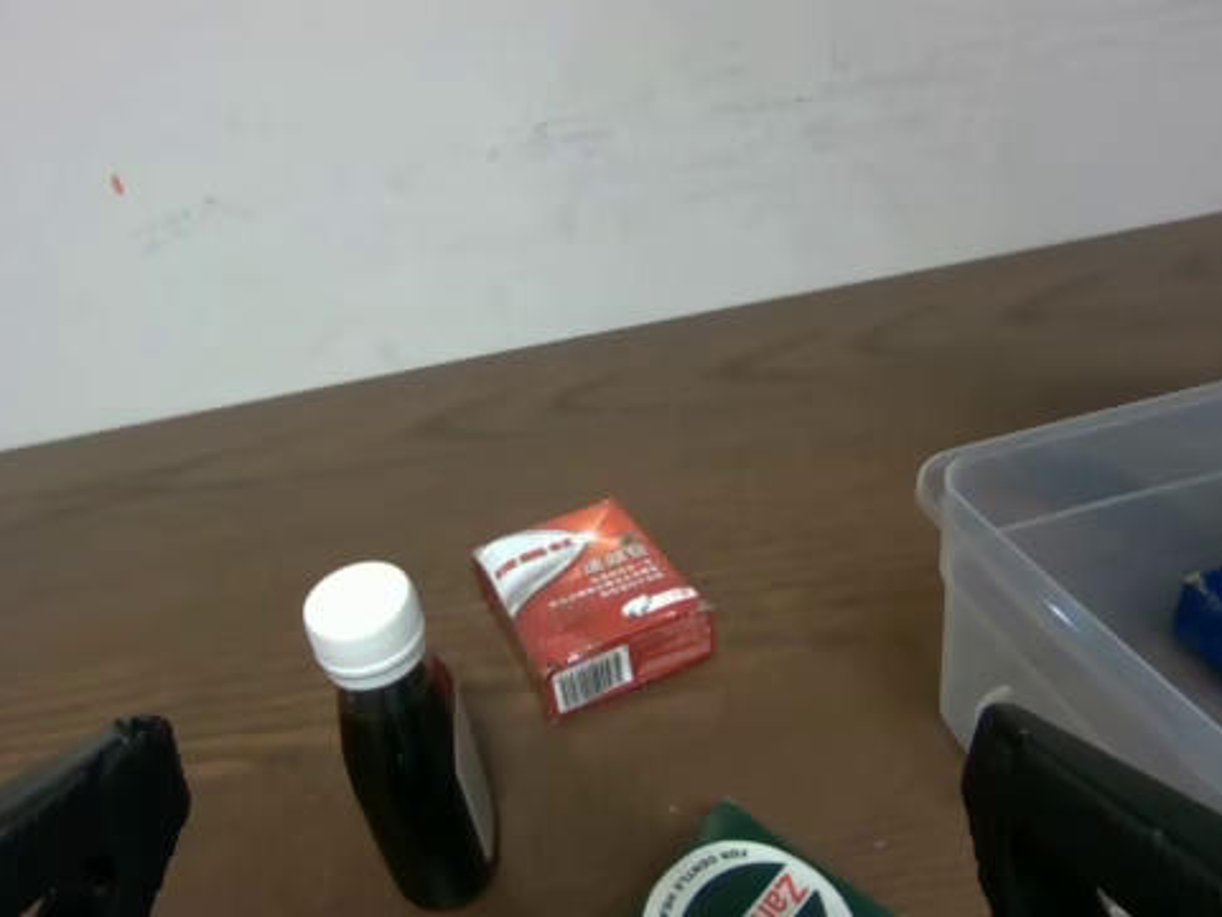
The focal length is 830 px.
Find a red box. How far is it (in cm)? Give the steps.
Position in the image: (602, 610)
Edge pixels: (512, 636), (674, 569)
Size in pixels = √((674 - 512)² + (636 - 569)²) = 175 px
Physical size ≈ 6.9 cm
Distance = focal length · physical size / size in pixels = 830 · 6.9 / 175 = 32.7 cm
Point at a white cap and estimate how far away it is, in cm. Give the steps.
Position in the image: (362, 612)
Edge pixels: (346, 567), (385, 683)
Size in pixels = √((385 - 346)² + (683 - 567)²) = 122 px
Physical size ≈ 3.4 cm
Distance = focal length · physical size / size in pixels = 830 · 3.4 / 122 = 23.1 cm
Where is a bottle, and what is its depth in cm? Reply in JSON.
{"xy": [413, 765], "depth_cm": 23.1}
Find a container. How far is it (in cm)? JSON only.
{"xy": [1111, 500], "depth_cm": 26.9}
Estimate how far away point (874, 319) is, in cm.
57.1
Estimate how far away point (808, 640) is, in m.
0.331
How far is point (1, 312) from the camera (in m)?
0.561
